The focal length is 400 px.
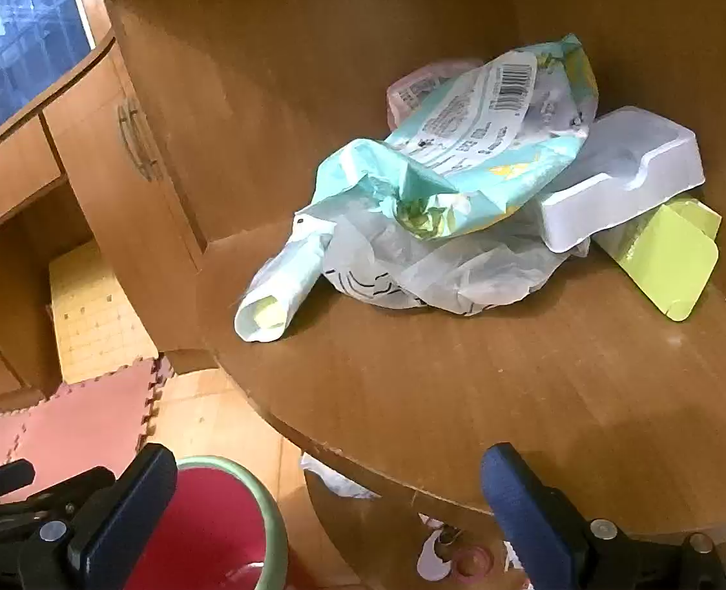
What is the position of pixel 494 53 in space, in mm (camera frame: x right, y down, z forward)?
(127, -229, 311)

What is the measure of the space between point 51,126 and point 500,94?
2.727 feet

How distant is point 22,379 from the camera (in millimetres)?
924

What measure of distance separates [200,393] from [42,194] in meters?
0.637

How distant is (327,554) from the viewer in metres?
0.503

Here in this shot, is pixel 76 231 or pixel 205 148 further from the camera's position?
pixel 76 231

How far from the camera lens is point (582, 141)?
0.171 meters

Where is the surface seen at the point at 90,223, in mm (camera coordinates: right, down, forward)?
(-580, -169, 703)

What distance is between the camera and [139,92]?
319 millimetres

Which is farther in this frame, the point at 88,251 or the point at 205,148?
the point at 88,251

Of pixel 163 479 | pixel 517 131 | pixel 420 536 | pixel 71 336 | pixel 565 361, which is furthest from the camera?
pixel 71 336

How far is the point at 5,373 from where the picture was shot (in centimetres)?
90.2

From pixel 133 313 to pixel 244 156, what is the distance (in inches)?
36.84

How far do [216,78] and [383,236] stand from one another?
26.3 centimetres

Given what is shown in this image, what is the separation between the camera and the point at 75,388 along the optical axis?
3.362 feet

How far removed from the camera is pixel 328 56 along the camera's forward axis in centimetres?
31.6

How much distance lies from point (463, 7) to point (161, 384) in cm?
104.9

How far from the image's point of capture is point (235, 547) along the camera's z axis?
1.594 feet

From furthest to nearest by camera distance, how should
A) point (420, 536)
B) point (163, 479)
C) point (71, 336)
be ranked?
point (71, 336) > point (420, 536) > point (163, 479)

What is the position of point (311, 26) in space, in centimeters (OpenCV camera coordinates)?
(-4.1, -24.6, 30.0)

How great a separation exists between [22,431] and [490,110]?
1490 mm

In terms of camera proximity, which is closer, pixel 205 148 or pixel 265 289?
pixel 265 289

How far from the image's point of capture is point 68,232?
109.8cm
